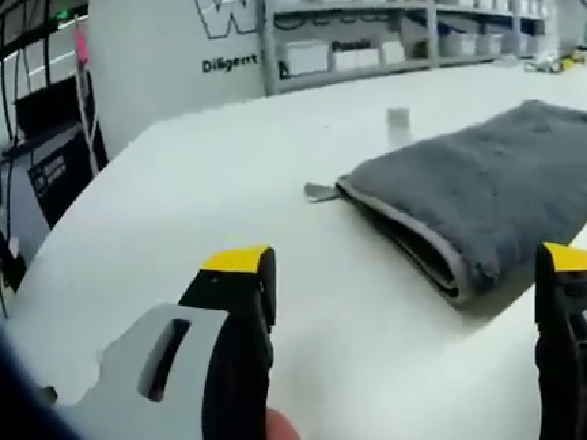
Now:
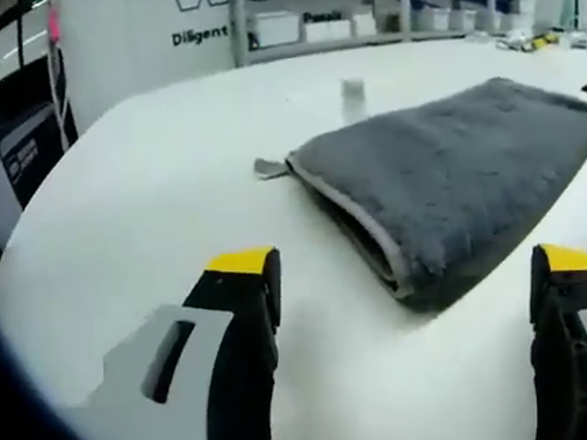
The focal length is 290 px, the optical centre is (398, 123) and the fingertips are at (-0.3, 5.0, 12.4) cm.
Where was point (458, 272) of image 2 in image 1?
[510, 278]
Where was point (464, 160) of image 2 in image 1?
[507, 179]
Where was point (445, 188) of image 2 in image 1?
[492, 204]
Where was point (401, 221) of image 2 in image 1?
[459, 233]
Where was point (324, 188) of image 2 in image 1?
[380, 206]
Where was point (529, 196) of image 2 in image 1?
[568, 209]
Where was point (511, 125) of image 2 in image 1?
[547, 145]
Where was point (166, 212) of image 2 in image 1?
[213, 232]
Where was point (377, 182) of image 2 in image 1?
[430, 201]
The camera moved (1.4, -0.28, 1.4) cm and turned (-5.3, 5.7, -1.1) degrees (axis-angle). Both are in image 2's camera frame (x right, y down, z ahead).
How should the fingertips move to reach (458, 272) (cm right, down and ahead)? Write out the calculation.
Same point in image 1: (510, 278)
Lens distortion: too large to triangulate
Depth ~ 13.0 cm
Right of the camera ~ 3.0 cm
Down from the camera ~ 7.5 cm
From the fingertips = (right, down, depth) - fingertips = (3.0, 7.5, 13.0) - (-0.3, 5.0, 12.4) = (3.3, 2.5, 0.6) cm
Would the fingertips close on that exact spot? no
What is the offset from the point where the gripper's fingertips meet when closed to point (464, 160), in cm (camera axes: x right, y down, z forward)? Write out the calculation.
Same point in image 1: (507, 179)
Lens distortion: small
Corrected for the turn = (507, 179) rotated by (5.3, -5.7, 1.1) degrees = (473, 152)
Parallax in x = 473 - 464 = 9 px, too small to triangulate
Depth ~ 20.7 cm
Right of the camera ~ 4.8 cm
Down from the camera ~ 2.8 cm
From the fingertips = (right, down, depth) - fingertips = (4.8, 2.8, 20.7) - (-0.3, 5.0, 12.4) = (5.1, -2.2, 8.3) cm
Would the fingertips close on that exact spot? no
